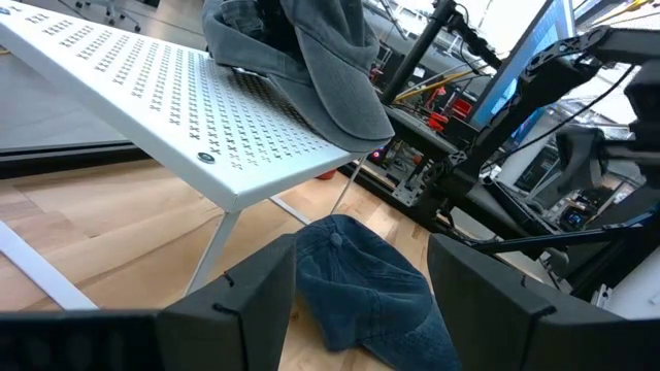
How should the TCP move, along its own three axes, to reach the stand seen at (x=187, y=103) in inches?
Answer:
4.4 to the left, 1.3 up, 5.4 forward
